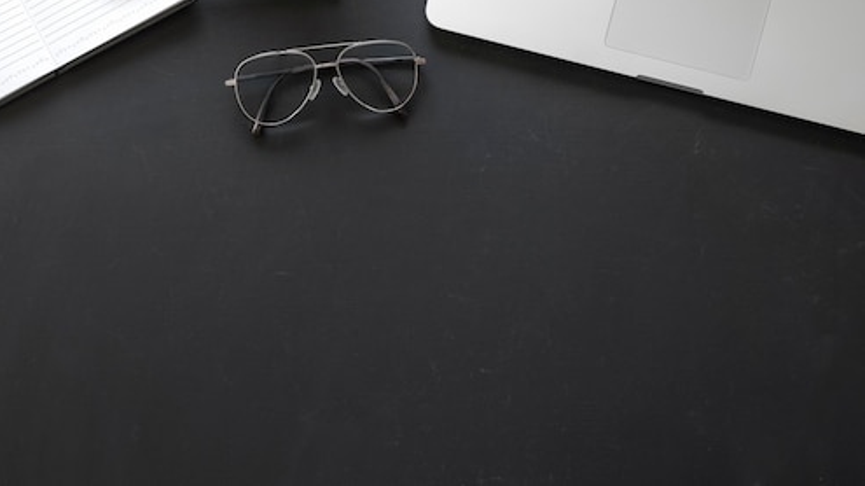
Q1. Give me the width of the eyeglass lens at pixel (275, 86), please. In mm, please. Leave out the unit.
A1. 60

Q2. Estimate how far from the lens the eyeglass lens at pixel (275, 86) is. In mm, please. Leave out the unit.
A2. 1185

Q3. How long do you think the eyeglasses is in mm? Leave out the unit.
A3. 140

